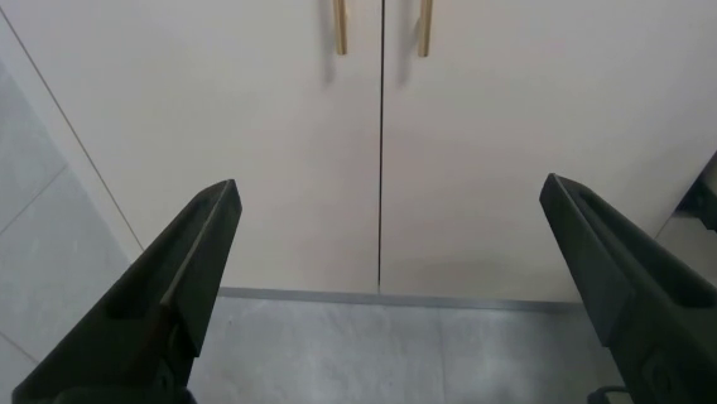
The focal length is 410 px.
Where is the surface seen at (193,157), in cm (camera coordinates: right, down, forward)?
(-22.4, -6.1, 56.3)

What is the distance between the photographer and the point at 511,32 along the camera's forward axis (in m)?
0.42

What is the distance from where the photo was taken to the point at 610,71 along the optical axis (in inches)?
17.63

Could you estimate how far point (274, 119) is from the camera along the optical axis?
0.52m

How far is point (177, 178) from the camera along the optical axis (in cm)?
59.2

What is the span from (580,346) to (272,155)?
0.72 meters

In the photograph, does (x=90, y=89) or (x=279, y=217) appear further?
(x=279, y=217)

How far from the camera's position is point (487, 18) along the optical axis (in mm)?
417

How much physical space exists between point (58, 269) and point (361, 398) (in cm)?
54.5

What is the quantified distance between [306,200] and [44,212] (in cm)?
35.1

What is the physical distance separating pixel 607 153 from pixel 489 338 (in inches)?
18.51

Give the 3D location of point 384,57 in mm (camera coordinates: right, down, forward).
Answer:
(29, -158, 453)

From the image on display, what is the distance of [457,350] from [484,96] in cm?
54.9

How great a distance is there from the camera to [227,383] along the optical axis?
0.79 meters

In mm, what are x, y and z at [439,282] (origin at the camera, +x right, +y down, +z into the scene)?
(148, 145, 741)

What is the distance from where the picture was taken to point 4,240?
1.616ft

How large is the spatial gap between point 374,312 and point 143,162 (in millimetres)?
547

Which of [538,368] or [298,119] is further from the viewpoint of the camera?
[538,368]

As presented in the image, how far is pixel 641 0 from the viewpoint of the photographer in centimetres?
39.7

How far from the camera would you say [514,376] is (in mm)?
786
